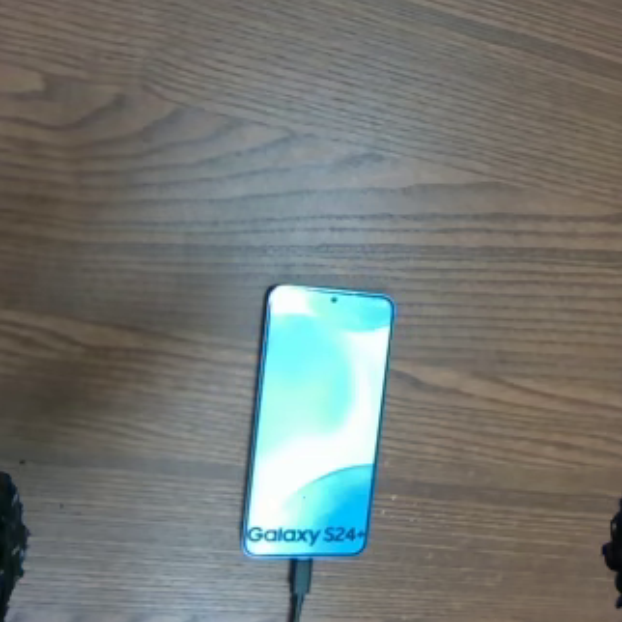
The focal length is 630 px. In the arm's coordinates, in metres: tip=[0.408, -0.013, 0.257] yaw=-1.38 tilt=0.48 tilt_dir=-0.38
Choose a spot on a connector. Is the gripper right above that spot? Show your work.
Connector: at (298, 572)
Spot straight below the gripper: (197, 320)
Gap right in the picture ≈ 0.058 m
Gap up in the picture ≈ -0.151 m
Picture right, in the arm's axes = (cos(yaw), sin(yaw)) = (cos(-1.38), sin(-1.38)) = (0.190, -0.982)
Picture up, in the arm's axes = (-sin(yaw), cos(yaw)) = (0.982, 0.190)
Move = gap right × picture right + gap up × picture up = 0.058 × (0.190, -0.982) + (-0.151) × (0.982, 0.190) = (-0.137, -0.086) m
Goal = tip + move = (0.408, -0.013) + (-0.137, -0.086) = (0.271, -0.099) m
Length of the move = √((-0.137)² + (-0.086)²) = 0.162 m
Lined up (within 0.02 m)? 0.162 ≥ 0.02, so no
